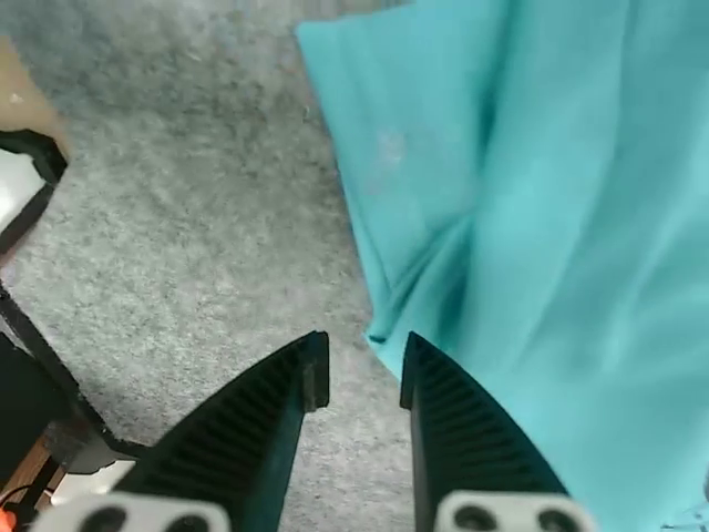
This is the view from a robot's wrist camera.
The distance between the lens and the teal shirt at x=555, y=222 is 14.0 centimeters.
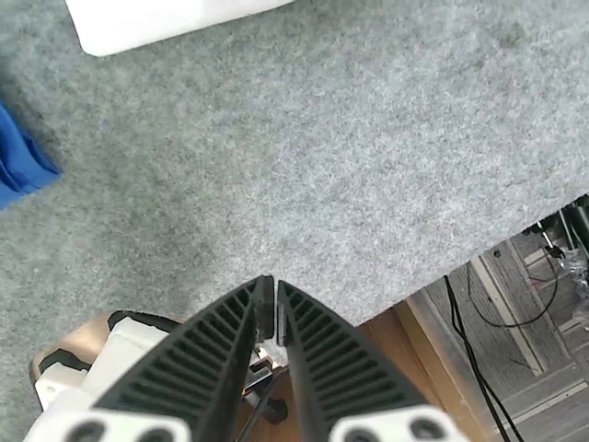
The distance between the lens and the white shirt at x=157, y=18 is 18.2 centimeters.
